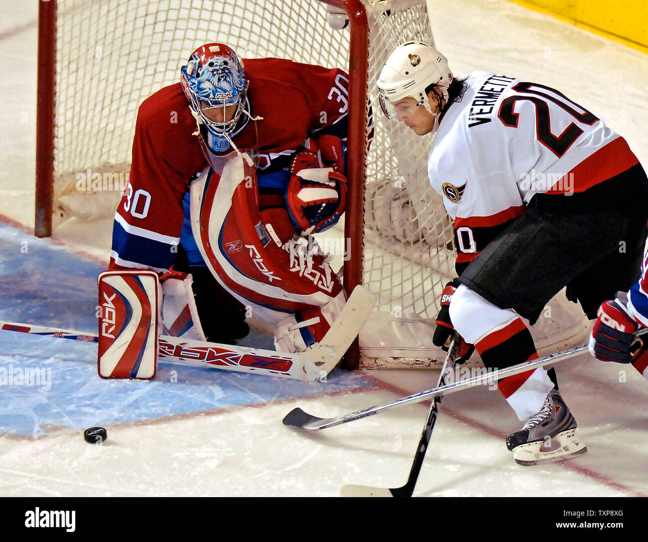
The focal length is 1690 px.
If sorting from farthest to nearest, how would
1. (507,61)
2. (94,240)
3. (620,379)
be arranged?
1. (507,61)
2. (94,240)
3. (620,379)

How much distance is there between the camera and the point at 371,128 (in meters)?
5.09

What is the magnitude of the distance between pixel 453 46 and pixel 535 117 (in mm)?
6407

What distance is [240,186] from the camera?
4.93 m

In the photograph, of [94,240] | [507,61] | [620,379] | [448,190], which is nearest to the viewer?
[448,190]

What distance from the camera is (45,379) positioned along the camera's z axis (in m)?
5.02

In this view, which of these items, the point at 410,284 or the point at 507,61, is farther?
the point at 507,61

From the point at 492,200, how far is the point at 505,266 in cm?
16

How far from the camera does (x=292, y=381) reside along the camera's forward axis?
508 centimetres

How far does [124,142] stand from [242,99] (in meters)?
2.77

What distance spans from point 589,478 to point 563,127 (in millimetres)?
859

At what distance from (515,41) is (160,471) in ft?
21.8

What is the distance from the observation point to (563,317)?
536cm

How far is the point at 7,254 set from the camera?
21.4 ft

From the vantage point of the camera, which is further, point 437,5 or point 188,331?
point 437,5

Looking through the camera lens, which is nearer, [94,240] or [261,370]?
[261,370]

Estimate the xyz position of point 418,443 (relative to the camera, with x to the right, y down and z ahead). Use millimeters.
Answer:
(236, 429, 4199)

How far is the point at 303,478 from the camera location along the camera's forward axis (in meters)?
4.18

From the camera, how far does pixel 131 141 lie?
7.71 m

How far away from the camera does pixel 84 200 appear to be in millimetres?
6965

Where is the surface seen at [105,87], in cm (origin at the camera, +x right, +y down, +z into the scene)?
(-91, -76, 700)

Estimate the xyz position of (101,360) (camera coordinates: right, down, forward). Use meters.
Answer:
(-0.66, 0.27, 5.00)
